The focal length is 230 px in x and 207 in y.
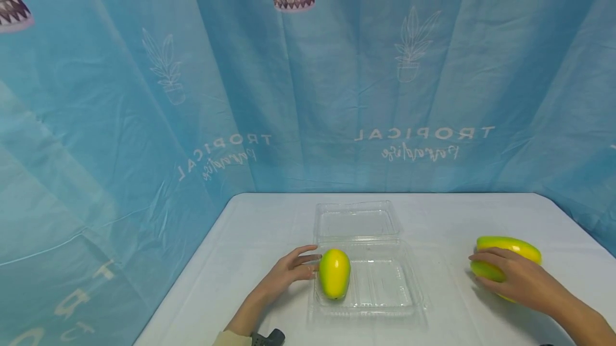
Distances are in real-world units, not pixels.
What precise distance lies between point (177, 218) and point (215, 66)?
44.1cm

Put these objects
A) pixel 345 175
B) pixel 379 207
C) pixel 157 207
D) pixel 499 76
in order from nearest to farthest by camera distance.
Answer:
1. pixel 157 207
2. pixel 499 76
3. pixel 379 207
4. pixel 345 175

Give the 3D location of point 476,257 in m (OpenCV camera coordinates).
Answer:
(0.338, 0.198, 0.483)

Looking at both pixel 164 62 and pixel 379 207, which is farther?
pixel 379 207

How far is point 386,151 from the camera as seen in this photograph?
72.3 centimetres

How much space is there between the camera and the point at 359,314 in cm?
46.8

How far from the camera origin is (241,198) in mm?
840

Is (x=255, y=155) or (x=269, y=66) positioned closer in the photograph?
(x=269, y=66)

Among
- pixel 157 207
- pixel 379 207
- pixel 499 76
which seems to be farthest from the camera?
pixel 379 207

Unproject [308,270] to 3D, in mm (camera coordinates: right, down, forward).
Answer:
(-12, 233, 493)

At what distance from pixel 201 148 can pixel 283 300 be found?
19.28 inches

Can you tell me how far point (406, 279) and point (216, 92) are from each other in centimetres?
70.1

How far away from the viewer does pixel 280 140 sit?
718mm

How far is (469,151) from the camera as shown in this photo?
671 mm

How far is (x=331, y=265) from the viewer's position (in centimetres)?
50.3

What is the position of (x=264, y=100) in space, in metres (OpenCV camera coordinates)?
(-0.137, -0.222, 0.644)

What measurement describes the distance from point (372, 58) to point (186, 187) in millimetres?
590

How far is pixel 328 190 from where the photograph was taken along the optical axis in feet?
2.80

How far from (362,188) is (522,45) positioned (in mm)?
570

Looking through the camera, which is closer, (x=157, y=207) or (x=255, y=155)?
(x=157, y=207)

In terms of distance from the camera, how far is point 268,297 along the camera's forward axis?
1.490 feet

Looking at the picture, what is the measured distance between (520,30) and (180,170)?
843mm

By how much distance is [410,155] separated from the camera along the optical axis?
0.72m
